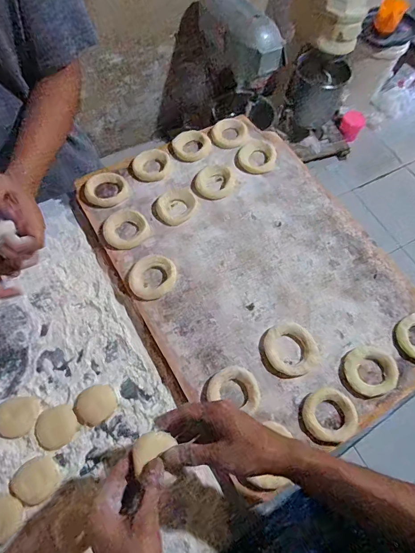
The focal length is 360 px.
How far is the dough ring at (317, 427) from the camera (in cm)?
49.7
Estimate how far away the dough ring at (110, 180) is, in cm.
64.4
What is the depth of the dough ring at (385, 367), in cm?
52.7
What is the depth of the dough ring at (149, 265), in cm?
57.9
